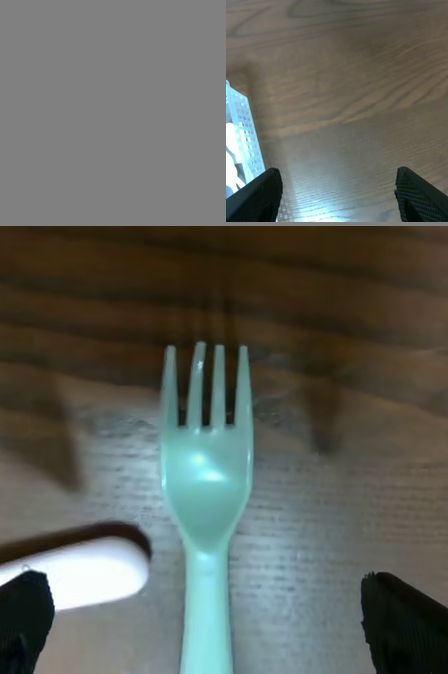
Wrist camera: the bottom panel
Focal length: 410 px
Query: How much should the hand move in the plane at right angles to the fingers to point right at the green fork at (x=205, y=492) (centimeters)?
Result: 0.2 cm to the right, then 1.2 cm up
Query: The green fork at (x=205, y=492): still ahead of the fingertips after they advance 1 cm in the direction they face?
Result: Yep
